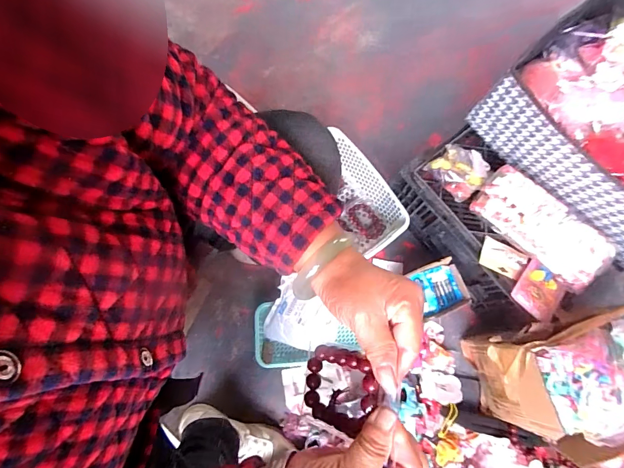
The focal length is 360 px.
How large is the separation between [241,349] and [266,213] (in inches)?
21.95

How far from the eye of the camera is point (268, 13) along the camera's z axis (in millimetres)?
1073

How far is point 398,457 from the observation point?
0.246 meters

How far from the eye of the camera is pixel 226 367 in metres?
0.760

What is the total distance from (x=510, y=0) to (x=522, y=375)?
1146 mm

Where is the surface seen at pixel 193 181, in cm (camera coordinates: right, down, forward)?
(-10.6, -4.7, 31.8)

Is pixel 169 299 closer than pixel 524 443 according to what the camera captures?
Yes

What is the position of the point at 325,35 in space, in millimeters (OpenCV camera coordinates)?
(39, -562, 1013)

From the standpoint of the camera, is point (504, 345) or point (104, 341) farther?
point (504, 345)

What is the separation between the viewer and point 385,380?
258 millimetres

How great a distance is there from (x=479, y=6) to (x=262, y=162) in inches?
46.51

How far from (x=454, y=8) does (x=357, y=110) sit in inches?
18.26

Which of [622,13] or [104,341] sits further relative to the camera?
[622,13]

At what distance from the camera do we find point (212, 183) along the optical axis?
0.313 metres

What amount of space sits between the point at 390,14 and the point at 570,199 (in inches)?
29.18

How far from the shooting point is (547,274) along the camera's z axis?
2.127 ft

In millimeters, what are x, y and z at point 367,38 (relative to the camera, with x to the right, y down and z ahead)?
(156, -551, 1011)

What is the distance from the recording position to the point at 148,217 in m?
0.268

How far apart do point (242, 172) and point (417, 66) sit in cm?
88.9

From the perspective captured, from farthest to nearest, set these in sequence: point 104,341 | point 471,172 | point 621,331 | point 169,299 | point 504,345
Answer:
point 471,172
point 504,345
point 621,331
point 169,299
point 104,341

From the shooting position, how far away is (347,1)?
1025mm

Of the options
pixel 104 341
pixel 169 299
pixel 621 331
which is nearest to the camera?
pixel 104 341

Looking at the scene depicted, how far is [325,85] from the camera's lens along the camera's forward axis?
103.2 cm
